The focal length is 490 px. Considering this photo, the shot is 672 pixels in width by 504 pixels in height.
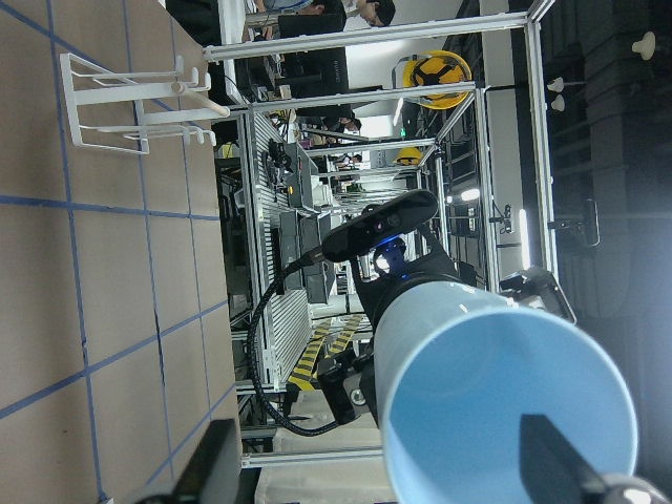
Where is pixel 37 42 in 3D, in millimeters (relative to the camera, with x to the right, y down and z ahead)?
(-399, -280, 641)

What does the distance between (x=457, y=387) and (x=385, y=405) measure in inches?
3.42

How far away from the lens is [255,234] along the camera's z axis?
76.38 inches

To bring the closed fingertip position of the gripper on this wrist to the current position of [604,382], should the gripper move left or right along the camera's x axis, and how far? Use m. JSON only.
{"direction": "right", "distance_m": 0.091}

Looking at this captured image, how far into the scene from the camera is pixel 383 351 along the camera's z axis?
0.220 meters

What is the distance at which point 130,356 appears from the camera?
82.9cm

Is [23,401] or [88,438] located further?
[88,438]

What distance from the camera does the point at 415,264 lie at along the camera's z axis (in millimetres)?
327

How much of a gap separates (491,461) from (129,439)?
2.469ft

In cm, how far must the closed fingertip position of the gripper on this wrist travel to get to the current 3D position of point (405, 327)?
6.1

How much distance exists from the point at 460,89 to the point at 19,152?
1586mm

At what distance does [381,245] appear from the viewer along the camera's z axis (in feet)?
1.189

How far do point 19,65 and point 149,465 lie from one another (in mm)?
668

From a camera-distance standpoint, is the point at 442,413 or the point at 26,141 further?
the point at 26,141

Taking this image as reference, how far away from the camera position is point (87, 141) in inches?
29.32

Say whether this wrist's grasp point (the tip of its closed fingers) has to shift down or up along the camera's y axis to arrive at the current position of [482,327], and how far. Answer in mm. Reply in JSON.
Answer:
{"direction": "up", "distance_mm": 21}

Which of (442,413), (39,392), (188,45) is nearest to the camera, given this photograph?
(442,413)

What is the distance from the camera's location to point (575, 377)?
0.661 feet

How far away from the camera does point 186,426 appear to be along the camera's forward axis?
1046mm

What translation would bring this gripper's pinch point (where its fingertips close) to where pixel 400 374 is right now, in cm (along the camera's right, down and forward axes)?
(1.0, -1.4, 1.5)

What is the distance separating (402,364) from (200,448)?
0.259ft

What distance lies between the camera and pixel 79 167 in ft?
2.356

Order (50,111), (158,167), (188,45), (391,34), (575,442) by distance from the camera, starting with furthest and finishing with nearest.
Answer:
1. (391,34)
2. (188,45)
3. (158,167)
4. (50,111)
5. (575,442)

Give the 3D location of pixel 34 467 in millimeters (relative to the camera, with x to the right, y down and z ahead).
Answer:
(-364, 256, 578)

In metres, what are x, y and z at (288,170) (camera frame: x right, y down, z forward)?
(-0.248, -0.408, 2.383)

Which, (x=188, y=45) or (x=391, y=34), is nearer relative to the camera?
(x=188, y=45)

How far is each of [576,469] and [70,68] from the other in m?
0.807
